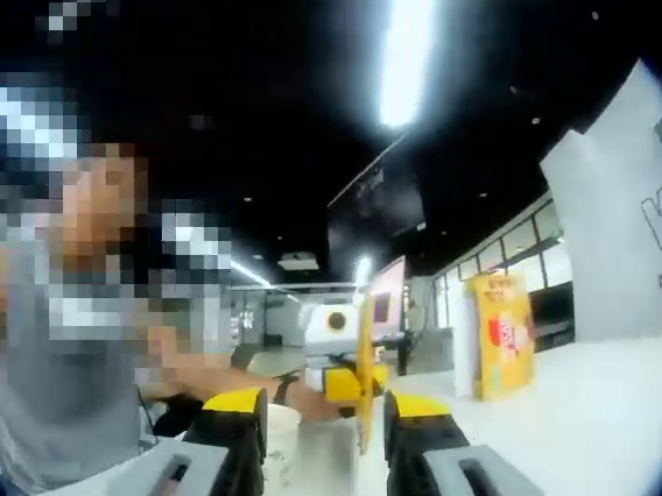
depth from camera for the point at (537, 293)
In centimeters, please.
272.7 centimeters
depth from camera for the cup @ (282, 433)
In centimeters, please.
15.4 centimeters
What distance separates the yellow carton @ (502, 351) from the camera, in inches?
14.1 inches
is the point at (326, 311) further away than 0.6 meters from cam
no
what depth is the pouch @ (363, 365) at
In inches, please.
6.9 inches
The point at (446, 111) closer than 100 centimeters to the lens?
no
